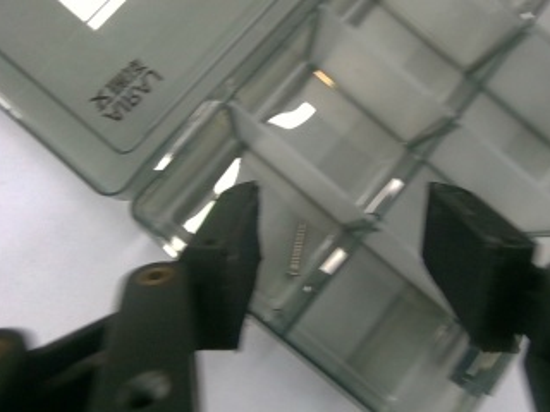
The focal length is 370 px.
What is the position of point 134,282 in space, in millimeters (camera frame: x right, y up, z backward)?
(-26, -14, -71)

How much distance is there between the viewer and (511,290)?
0.071 meters

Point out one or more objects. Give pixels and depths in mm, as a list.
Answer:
- small spring (298, 249): 162 mm

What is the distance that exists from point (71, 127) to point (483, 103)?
18.3 cm

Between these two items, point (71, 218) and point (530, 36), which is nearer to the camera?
point (530, 36)

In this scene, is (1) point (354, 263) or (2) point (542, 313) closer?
(2) point (542, 313)

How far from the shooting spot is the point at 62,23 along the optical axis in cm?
17.0

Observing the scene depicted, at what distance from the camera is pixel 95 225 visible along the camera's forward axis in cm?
16.2

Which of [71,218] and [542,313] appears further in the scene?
[71,218]

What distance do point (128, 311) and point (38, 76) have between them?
144mm

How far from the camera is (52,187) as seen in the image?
0.163m

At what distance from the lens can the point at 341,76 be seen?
161mm

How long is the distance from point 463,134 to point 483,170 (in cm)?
2.0

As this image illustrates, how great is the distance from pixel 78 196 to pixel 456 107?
175 mm

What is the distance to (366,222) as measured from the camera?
5.00 inches

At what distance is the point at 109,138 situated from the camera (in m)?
0.147

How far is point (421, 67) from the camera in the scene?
0.174 meters

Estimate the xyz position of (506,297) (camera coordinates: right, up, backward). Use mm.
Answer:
(47, -19, -71)
